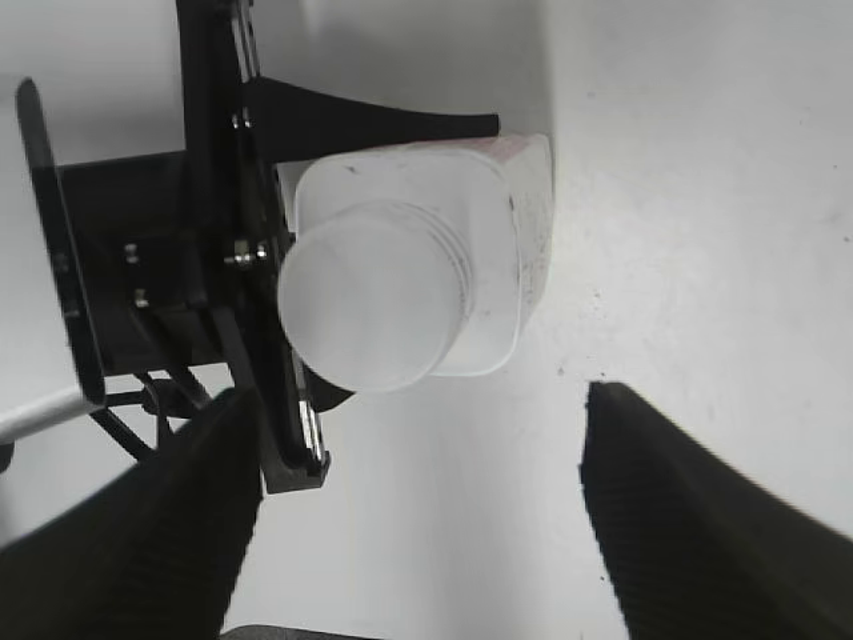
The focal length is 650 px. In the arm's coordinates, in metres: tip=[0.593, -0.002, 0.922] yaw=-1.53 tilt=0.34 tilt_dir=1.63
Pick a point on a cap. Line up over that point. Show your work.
Cap: at (371, 295)
Going straight down, the gripper lands at: (484, 320)
Offset right in the picture ≈ -0.021 m
Offset up in the picture ≈ 0.014 m
Picture right, in the arm's axes = (cos(yaw), sin(yaw)) = (cos(-1.53), sin(-1.53)) = (0.041, -0.999)
Picture up, in the arm's axes = (-sin(yaw), cos(yaw)) = (0.999, 0.041)
Move = offset right · picture right + offset up · picture up = -0.021 · (0.041, -0.999) + 0.014 · (0.999, 0.041) = (0.013, 0.022) m
Goal = tip + move = (0.593, -0.002) + (0.013, 0.022) = (0.606, 0.020) m
Length of the move = √(0.013² + 0.022²) = 0.026 m
Lined up before the move (within 0.02 m)? 0.026 ≥ 0.02, so no
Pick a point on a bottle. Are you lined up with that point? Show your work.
Bottle: at (500, 255)
Going straight down, the gripper lands at: (484, 320)
Offset right in the picture ≈ 0.002 m
Offset up in the picture ≈ 0.015 m
Picture right, in the arm's axes = (cos(yaw), sin(yaw)) = (cos(-1.53), sin(-1.53)) = (0.041, -0.999)
Picture up, in the arm's axes = (-sin(yaw), cos(yaw)) = (0.999, 0.041)
Move = offset right · picture right + offset up · picture up = 0.002 · (0.041, -0.999) + 0.015 · (0.999, 0.041) = (0.015, -0.001) m
Goal = tip + move = (0.593, -0.002) + (0.015, -0.001) = (0.608, -0.003) m
Length of the move = √(0.015² + (-0.001)²) = 0.015 m
Lined up (within 0.02 m)? 0.015 < 0.02, so yes
